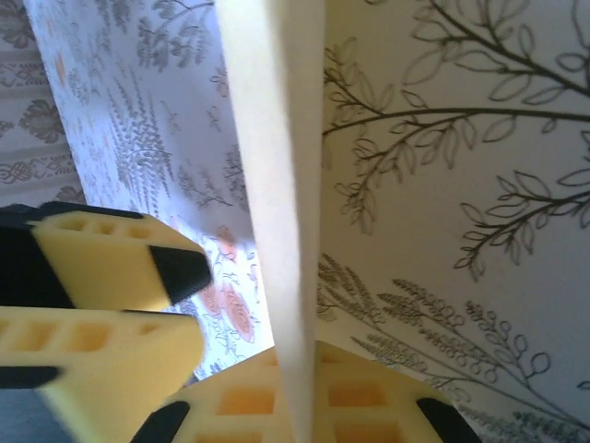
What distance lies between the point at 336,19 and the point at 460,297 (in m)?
0.06

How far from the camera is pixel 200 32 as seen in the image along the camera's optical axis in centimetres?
12.7

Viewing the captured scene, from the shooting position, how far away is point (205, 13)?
0.12 meters

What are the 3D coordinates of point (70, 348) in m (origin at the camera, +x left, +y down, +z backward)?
(0.055, 0.031, -0.086)

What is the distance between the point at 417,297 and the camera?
0.269 feet

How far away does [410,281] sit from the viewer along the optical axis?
82 mm

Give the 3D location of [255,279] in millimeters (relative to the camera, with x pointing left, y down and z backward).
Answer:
(17, 24, -149)

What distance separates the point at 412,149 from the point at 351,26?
0.095ft

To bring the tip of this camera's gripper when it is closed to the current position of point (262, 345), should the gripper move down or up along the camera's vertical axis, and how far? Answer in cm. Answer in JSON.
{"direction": "down", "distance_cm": 2.2}

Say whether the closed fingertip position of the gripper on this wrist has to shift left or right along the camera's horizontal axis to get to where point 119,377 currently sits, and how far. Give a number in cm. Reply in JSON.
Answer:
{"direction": "left", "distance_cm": 4.4}

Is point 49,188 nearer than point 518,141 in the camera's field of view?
No

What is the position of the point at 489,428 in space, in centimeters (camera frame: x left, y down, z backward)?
(-4.1, 4.5, -7.6)

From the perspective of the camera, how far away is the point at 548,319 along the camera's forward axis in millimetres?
60

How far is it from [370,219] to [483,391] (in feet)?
0.14

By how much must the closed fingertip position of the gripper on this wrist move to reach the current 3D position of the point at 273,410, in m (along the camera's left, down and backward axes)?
(0.005, -0.003, 0.031)

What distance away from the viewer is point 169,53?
154mm

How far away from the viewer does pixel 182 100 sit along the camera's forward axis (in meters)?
0.16

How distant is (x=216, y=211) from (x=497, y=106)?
126 mm

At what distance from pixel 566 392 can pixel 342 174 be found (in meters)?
0.06

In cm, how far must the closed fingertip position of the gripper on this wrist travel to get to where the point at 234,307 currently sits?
9.2

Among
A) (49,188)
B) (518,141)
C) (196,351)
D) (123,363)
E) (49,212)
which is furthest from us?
(49,188)

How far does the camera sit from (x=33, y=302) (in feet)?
0.43

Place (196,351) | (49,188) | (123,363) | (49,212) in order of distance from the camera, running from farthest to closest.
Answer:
(49,188)
(49,212)
(196,351)
(123,363)

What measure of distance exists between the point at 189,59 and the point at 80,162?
46.3 centimetres

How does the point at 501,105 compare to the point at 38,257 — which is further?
the point at 38,257

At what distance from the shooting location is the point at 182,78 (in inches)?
5.90

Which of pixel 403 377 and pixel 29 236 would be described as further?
pixel 29 236
